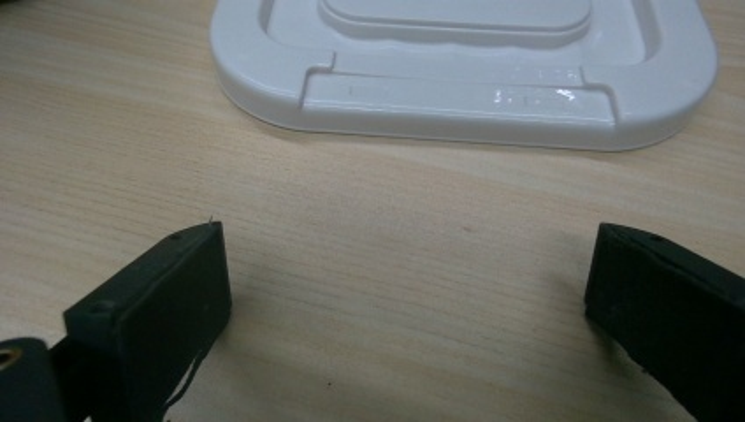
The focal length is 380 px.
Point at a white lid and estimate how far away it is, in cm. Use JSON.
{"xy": [457, 71], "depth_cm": 12.5}
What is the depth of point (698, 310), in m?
0.063
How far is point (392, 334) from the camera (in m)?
0.095
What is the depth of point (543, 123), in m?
0.113
